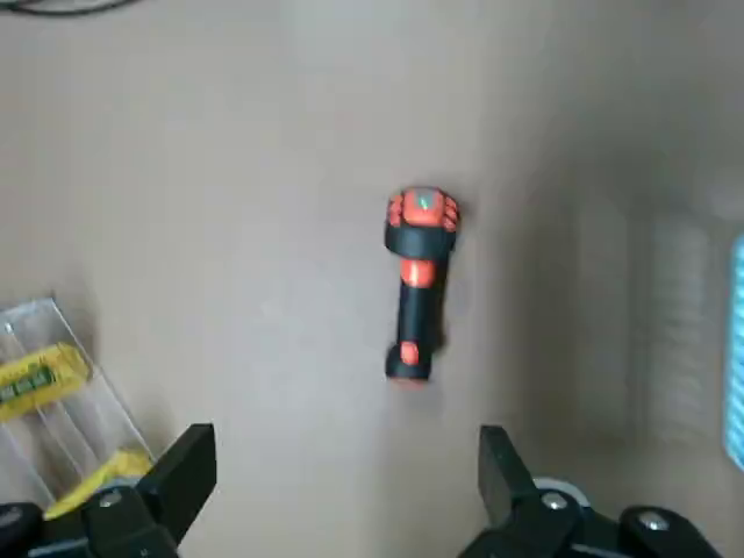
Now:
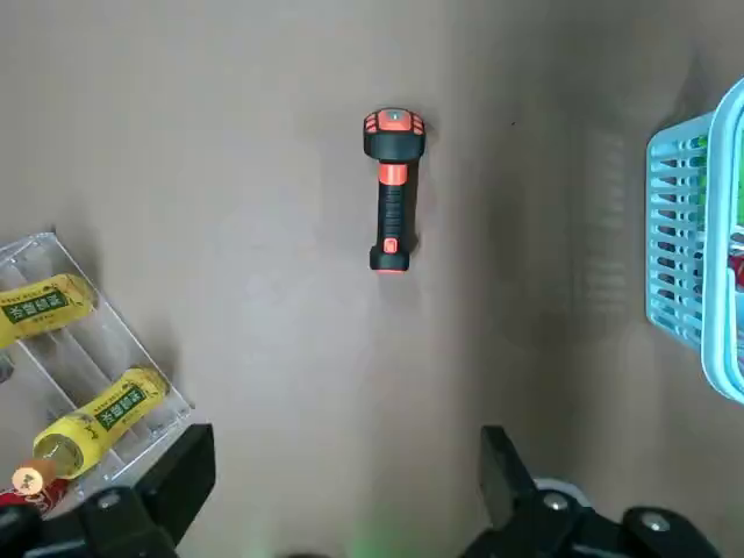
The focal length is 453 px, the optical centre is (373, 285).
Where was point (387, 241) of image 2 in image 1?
[406, 346]
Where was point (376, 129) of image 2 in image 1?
[400, 220]
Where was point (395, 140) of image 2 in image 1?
[422, 234]
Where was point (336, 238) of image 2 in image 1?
[351, 329]
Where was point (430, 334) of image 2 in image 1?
[454, 445]
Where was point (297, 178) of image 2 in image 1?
[311, 259]
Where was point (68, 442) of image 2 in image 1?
out of view
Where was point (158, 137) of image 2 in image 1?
[165, 206]
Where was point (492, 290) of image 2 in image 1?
[530, 402]
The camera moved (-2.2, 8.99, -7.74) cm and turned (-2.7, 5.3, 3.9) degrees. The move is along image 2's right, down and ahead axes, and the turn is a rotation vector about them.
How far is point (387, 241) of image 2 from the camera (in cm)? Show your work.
Match in image 1: (406, 346)
Lens distortion: small
Corrected for the turn = (406, 346) rotated by (2.7, -5.3, -3.9) degrees = (367, 323)
Shift in y = 323 − 241 = 82 px
Pixels from centre = 323 − 285 = 38 px
Depth = (focal length × move down − pixels from centre × move ahead) ÷ shift = (453 × 8.99 − 38 × (-7.74)) ÷ 82 = (4072.47 − (-294.12)) ÷ 82 = 4366.59 ÷ 82 = 53.3 cm
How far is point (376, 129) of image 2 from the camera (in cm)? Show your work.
Match in image 1: (400, 220)
Lens distortion: small
Corrected for the turn = (400, 220) rotated by (2.7, -5.3, -3.9) degrees = (353, 198)
Shift in y = 198 − 129 = 69 px
Pixels from centre = 198 − 285 = -87 px
Depth = (focal length × move down − pixels from centre × move ahead) ÷ shift = (453 × 8.99 − (-87) × (-7.74)) ÷ 69 = (4072.47 − 673.38) ÷ 69 = 3399.09 ÷ 69 = 49.3 cm
